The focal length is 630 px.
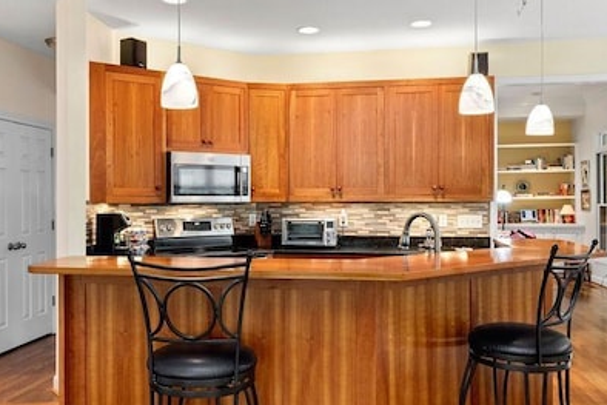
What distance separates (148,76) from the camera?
4.84 m

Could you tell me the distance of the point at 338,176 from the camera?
550 cm

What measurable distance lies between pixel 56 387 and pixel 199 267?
8.67 feet

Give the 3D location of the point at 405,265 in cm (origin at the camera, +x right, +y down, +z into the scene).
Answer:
(40, 25, 248)

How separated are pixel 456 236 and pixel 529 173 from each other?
5.75m

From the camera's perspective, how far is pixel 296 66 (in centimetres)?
589

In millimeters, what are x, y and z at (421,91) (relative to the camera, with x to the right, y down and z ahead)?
(992, -936, 5412)

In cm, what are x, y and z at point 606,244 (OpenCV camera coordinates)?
(453, 63, 964)

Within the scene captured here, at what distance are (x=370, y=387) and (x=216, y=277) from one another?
78cm

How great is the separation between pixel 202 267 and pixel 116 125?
9.29 ft

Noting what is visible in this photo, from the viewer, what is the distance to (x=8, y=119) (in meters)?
5.28

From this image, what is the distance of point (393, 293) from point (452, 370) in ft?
1.80

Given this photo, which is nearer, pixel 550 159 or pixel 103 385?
pixel 103 385

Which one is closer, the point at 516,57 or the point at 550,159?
the point at 516,57

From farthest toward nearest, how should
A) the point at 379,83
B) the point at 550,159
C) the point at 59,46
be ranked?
the point at 550,159, the point at 379,83, the point at 59,46

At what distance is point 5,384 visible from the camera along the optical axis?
14.4 feet

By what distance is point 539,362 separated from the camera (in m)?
2.50

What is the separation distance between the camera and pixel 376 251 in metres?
5.29

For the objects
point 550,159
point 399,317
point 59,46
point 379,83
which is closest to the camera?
point 399,317

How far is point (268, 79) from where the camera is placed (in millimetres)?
5928

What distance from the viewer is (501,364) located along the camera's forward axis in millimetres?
2520

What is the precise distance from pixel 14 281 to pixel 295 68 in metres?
3.14
